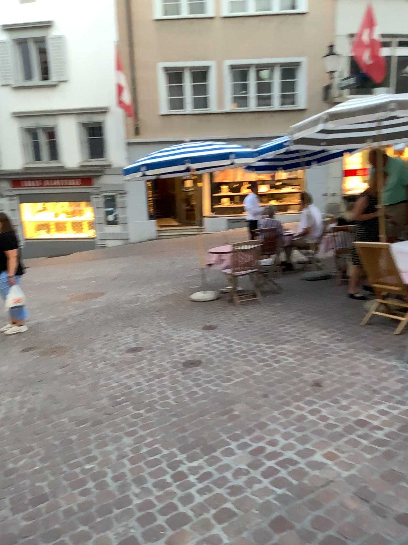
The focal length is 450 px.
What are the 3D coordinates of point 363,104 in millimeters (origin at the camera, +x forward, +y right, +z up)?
(4270, 1509, 1525)

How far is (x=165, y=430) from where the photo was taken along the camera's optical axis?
9.85ft

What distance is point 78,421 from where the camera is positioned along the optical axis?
10.7 feet

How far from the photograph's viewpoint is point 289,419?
2943mm

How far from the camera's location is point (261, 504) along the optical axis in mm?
2156

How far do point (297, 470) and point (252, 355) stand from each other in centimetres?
186

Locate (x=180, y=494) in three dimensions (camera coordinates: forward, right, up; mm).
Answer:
(2324, -115, -1164)

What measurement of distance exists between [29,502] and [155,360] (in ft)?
6.79

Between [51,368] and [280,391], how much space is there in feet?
7.75

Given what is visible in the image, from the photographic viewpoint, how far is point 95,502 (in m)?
2.33

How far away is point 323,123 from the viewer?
180 inches

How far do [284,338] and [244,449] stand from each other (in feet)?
6.77

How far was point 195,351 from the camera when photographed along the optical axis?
4.51m

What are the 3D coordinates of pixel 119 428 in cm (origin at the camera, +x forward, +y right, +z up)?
(310, -58, -110)

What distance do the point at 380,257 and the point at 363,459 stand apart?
2.61 m

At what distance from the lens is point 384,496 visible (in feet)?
6.94

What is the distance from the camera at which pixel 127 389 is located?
3.74 m
